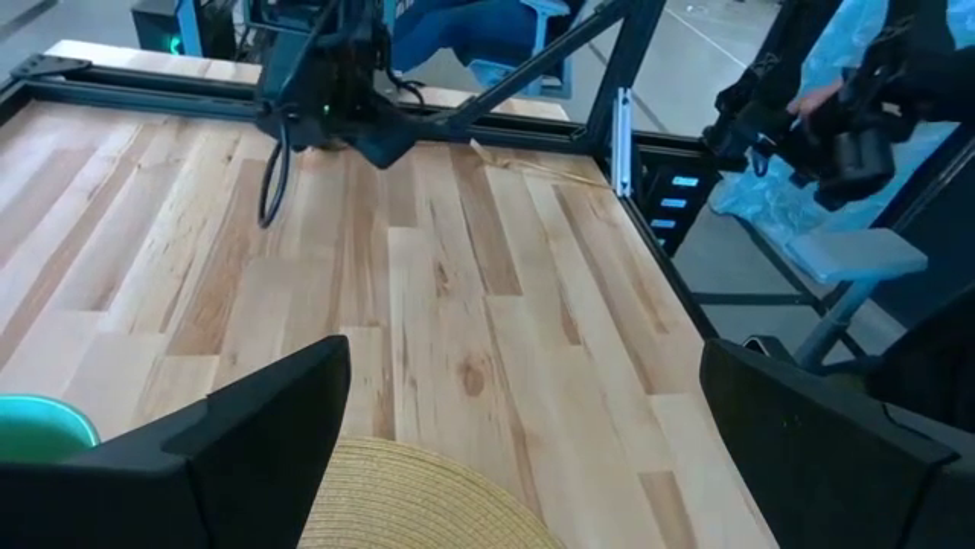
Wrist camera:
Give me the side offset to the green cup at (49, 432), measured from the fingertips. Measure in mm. 210 millimeters to the left.
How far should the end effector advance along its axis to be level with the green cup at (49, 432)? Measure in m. 0.087 meters.
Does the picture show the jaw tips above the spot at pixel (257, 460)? Yes.
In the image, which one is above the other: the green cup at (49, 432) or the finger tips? The finger tips.
